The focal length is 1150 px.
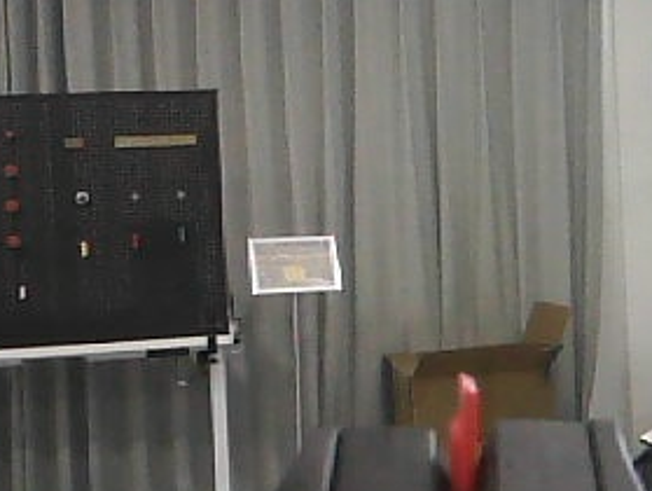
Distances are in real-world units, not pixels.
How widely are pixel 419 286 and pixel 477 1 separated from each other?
1.11 metres

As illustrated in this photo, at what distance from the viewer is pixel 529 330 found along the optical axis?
13.836 ft

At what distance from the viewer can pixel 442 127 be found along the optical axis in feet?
14.21

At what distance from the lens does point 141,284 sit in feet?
11.88

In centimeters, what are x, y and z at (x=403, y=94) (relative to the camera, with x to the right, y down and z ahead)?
(28.8, -56.9, 432.7)

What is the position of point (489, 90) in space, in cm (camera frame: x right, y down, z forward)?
(61.9, -59.2, 433.3)

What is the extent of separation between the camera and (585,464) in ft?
0.32

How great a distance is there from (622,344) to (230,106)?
171.7 cm

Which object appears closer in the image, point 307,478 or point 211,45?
point 307,478

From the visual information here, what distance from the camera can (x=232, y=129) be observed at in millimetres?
4264

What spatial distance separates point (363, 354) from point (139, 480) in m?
0.91

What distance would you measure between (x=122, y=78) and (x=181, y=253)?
949mm

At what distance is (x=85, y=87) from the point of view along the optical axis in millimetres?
4264

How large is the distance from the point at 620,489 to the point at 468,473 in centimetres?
1.3

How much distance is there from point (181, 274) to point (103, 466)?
998 millimetres

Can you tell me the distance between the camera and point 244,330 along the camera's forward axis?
428.6cm

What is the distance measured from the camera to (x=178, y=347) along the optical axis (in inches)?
142.31

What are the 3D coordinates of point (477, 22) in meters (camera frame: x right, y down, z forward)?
(0.572, -0.847, 4.315)

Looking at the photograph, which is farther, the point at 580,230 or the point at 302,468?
the point at 580,230

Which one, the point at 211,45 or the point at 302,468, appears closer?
the point at 302,468

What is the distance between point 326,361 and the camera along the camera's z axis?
4327 mm
